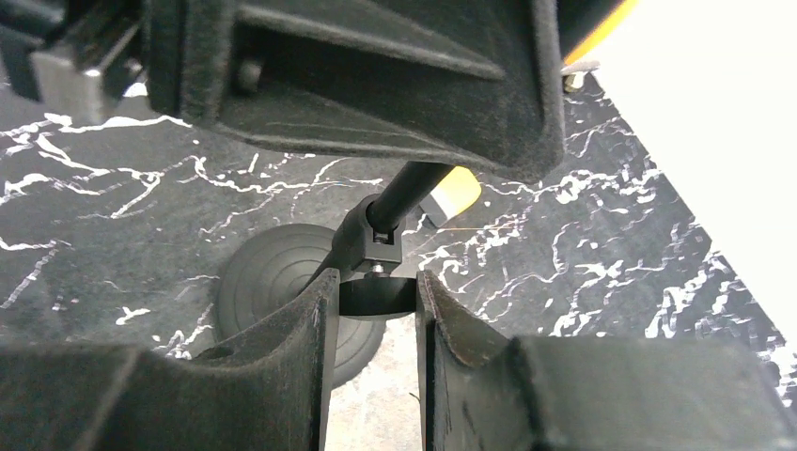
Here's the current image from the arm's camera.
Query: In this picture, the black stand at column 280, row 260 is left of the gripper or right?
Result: left
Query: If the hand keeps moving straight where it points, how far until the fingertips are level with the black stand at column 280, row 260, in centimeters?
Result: 8.1 cm
